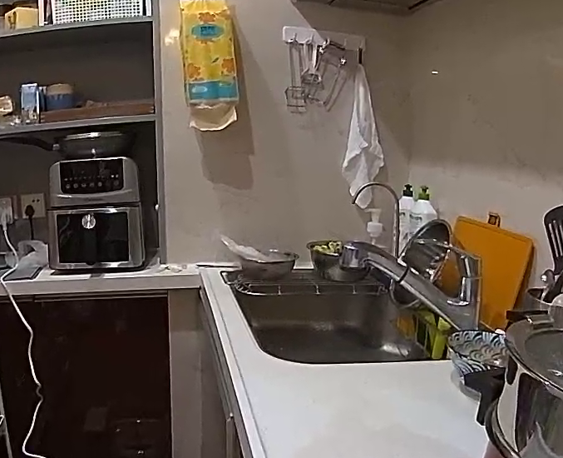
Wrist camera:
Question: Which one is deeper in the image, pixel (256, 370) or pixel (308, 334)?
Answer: Pixel (308, 334).

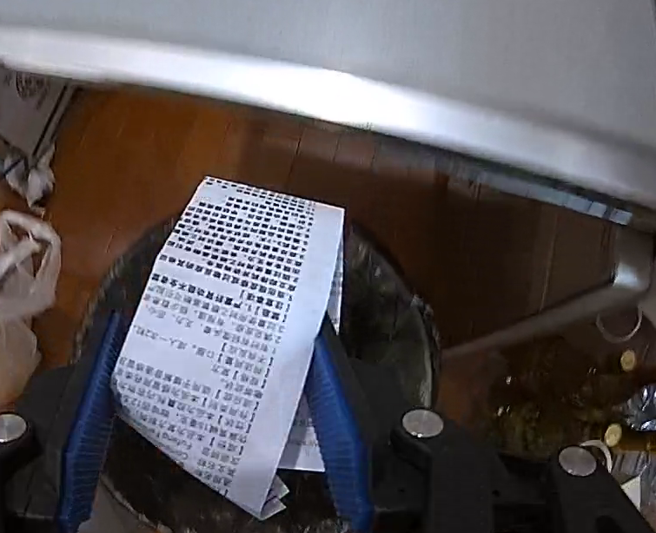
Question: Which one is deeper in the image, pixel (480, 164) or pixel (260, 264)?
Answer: Pixel (480, 164).

